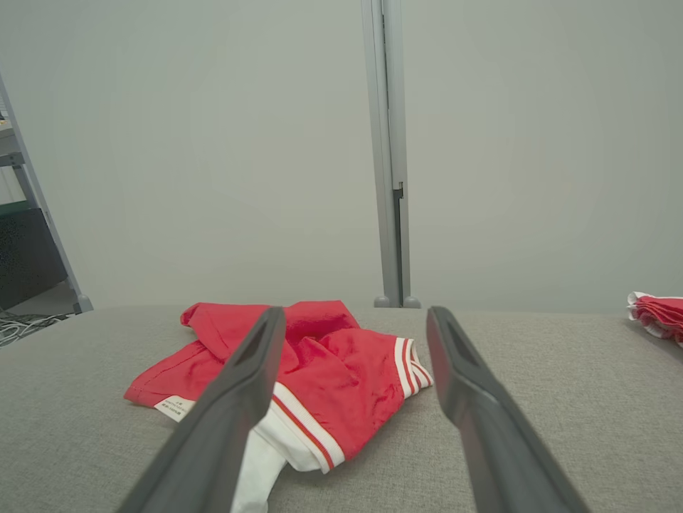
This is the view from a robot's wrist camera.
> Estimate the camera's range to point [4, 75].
It's 94.4 cm away.
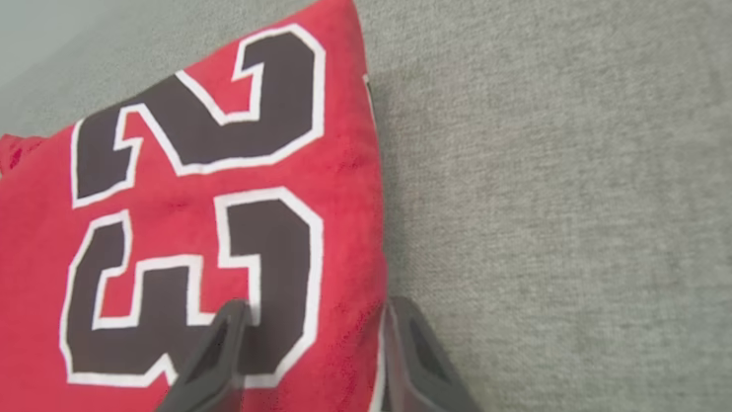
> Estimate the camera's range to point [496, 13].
It's 15.5 cm away.
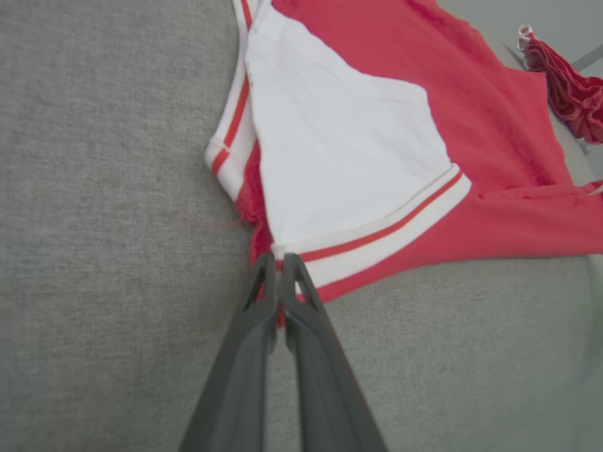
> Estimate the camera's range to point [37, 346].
It's 8.4 cm away.
